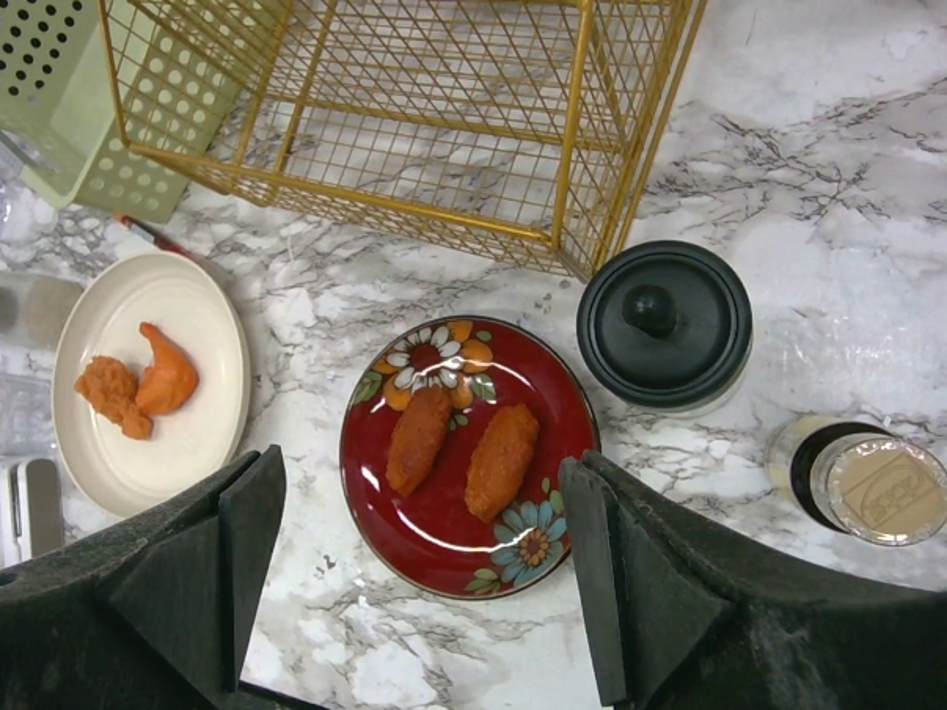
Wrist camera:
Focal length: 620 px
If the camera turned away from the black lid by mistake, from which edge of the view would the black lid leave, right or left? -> right
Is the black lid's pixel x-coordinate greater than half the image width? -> yes
